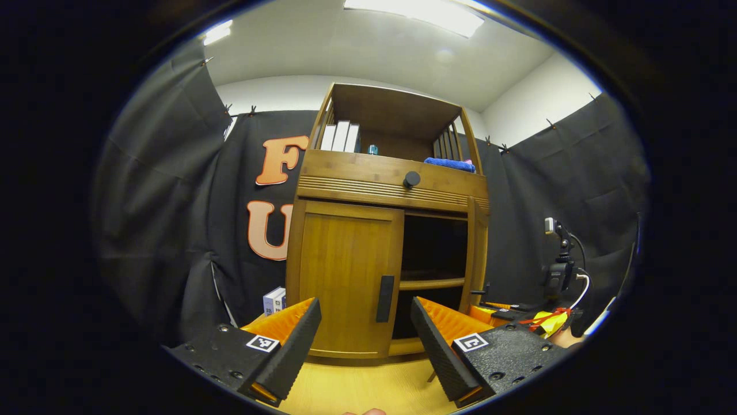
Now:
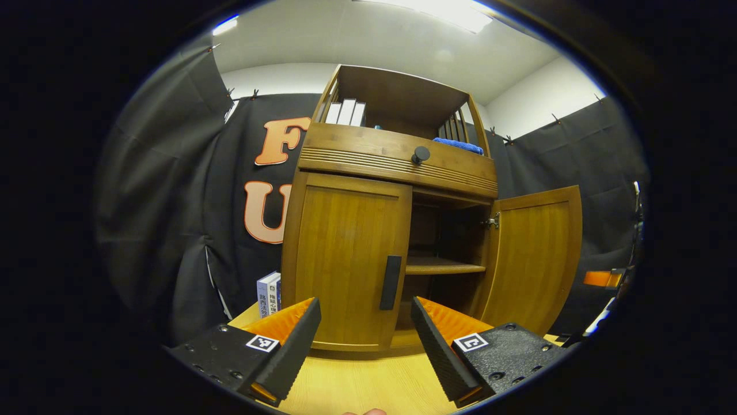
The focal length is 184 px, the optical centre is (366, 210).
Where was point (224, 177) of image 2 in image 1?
[227, 196]
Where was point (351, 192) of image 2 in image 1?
[347, 218]
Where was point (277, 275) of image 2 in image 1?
[282, 291]
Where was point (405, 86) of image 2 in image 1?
[398, 103]
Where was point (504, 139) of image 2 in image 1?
[500, 148]
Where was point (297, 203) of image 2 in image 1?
[298, 227]
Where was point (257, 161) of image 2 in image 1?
[258, 181]
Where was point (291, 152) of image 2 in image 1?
[290, 172]
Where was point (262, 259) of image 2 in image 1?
[267, 274]
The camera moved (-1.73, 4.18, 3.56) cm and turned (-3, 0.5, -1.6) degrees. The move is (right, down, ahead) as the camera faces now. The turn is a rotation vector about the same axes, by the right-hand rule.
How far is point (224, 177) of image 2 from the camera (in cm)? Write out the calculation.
Match in image 1: (227, 196)
Lens distortion: too large to triangulate
Depth: about 68.6 cm
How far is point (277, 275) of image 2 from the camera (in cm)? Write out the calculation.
Match in image 1: (282, 291)
Lens distortion: too large to triangulate
Depth: about 56.9 cm
